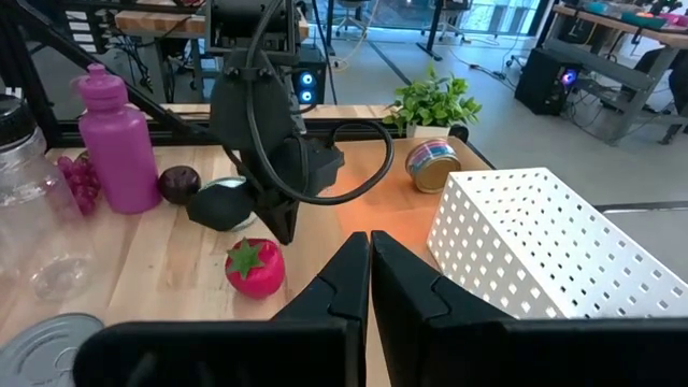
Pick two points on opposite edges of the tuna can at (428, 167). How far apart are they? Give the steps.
True size ≈ 8.3 cm
Edges: (414, 182), (450, 146)
Size in the image = sqrt((450 - 414)^2 + (182 - 146)^2) = 51 px
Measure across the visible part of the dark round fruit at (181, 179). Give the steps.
True size ≈ 5.5 cm
Edges: (165, 198), (191, 169)
Size in the image = sqrt((191 - 165)^2 + (198 - 169)^2) = 39 px
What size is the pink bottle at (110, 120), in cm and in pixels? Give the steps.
True size ≈ 19.4 cm
Edges: (89, 66), (145, 209)
Size in the image = sqrt((145 - 89)^2 + (209 - 66)^2) = 154 px
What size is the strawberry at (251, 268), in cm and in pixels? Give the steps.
True size ≈ 6.2 cm
Edges: (225, 268), (284, 268)
Size in the image = 284 - 225 = 59 px
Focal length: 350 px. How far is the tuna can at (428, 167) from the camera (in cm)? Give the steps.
Depth = focal length * true size / size in the image = 350 * 8.3 / 51 = 57.0 cm
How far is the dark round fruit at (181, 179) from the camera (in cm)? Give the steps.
Depth = focal length * true size / size in the image = 350 * 5.5 / 39 = 49.4 cm
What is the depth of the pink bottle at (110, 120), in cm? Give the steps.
Depth = focal length * true size / size in the image = 350 * 19.4 / 154 = 44.1 cm
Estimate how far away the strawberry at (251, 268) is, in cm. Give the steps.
Depth = focal length * true size / size in the image = 350 * 6.2 / 59 = 36.8 cm
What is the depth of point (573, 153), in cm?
268.8
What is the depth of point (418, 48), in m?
4.731
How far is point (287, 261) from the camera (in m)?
0.447
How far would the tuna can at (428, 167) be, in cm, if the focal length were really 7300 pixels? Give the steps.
Depth = focal length * true size / size in the image = 7300 * 8.3 / 51 = 1188.0 cm
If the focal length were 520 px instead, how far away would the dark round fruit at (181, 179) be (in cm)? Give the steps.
Depth = focal length * true size / size in the image = 520 * 5.5 / 39 = 73.3 cm
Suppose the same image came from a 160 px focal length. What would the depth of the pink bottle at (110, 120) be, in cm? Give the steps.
Depth = focal length * true size / size in the image = 160 * 19.4 / 154 = 20.2 cm
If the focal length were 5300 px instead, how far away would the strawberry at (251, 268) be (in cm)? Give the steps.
Depth = focal length * true size / size in the image = 5300 * 6.2 / 59 = 556.9 cm
